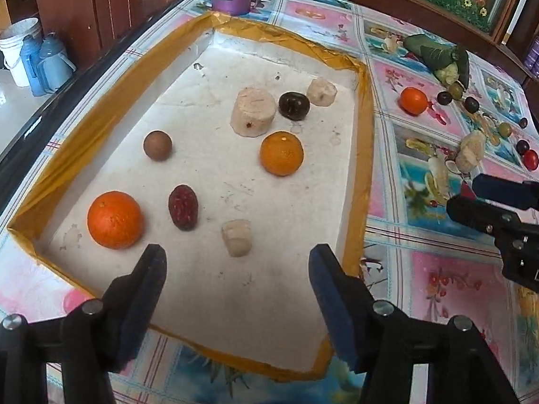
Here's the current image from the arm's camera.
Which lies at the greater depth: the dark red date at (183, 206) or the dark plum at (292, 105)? The dark plum, by depth.
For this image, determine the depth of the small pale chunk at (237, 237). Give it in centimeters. The small pale chunk at (237, 237) sits about 17.8 centimeters away.
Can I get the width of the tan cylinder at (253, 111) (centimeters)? About 3.3 centimeters.
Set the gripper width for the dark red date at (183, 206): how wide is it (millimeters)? 19 millimeters
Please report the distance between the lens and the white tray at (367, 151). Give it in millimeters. 196 millimeters, roughly.
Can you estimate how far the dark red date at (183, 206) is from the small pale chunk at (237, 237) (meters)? Straight line: 0.039 meters.
